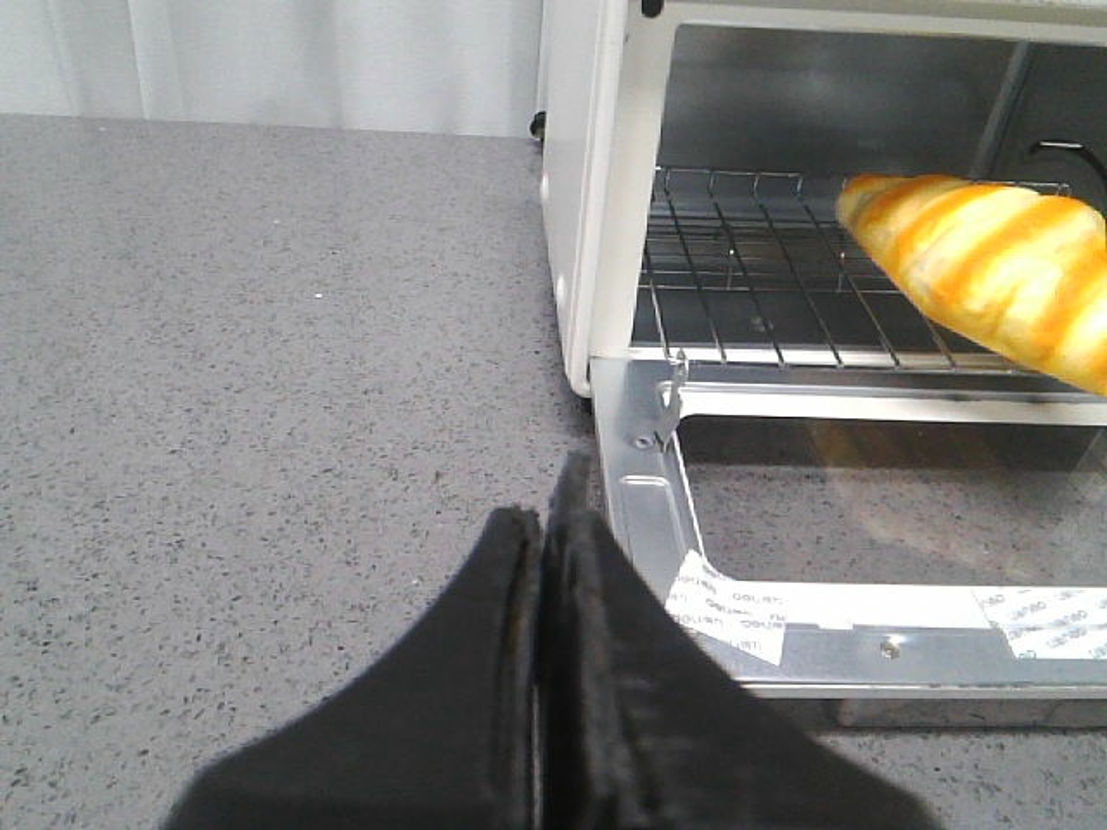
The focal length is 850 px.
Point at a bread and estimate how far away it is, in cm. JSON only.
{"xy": [1000, 263], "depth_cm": 32.8}
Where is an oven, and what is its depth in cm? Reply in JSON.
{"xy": [959, 612], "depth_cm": 28.0}
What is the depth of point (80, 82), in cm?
67.0
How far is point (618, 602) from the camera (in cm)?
9.0
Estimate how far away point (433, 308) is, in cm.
48.3
